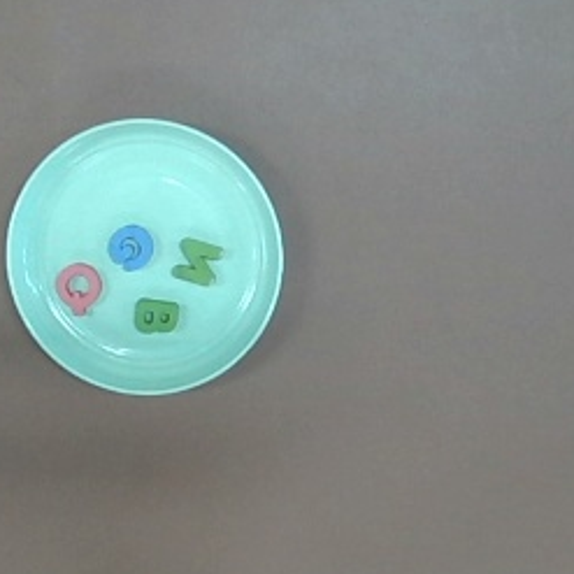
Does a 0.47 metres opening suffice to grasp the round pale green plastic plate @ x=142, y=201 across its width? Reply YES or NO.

YES

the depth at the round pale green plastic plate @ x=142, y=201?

about 0.66 metres

